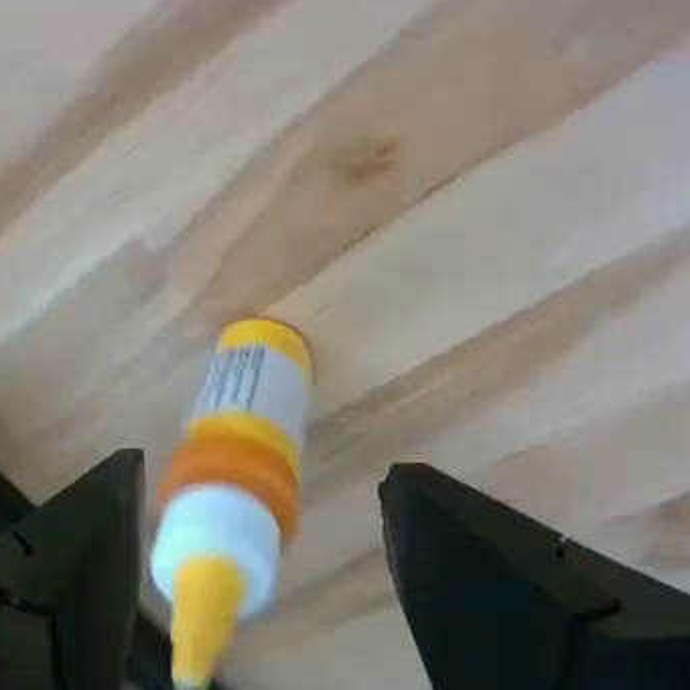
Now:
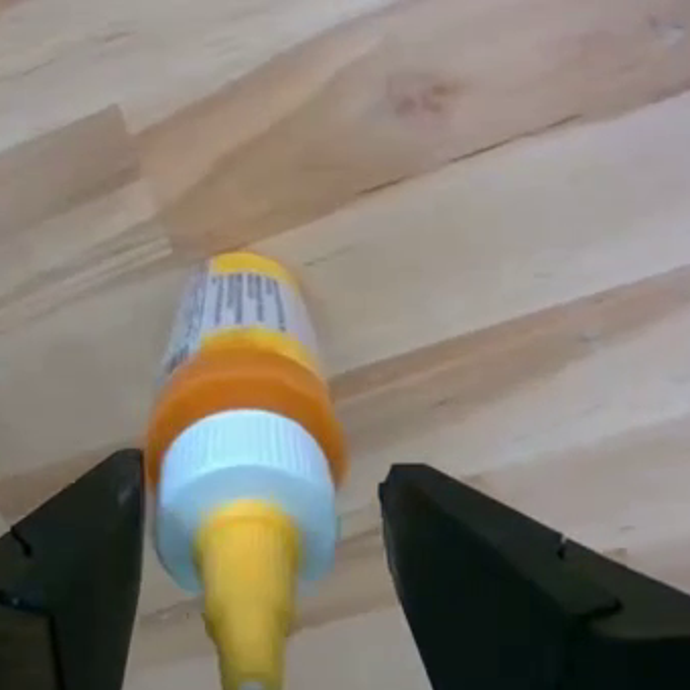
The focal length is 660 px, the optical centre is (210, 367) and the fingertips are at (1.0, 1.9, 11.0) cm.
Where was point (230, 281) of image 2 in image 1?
[226, 358]
